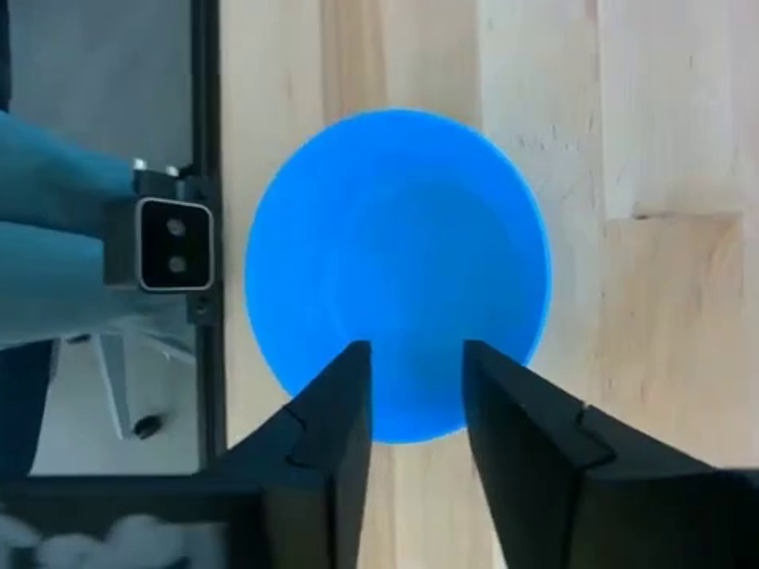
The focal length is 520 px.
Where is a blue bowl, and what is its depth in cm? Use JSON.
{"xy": [398, 260], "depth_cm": 22.7}
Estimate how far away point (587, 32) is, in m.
0.20
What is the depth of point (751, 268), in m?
0.17
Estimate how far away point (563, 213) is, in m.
0.20
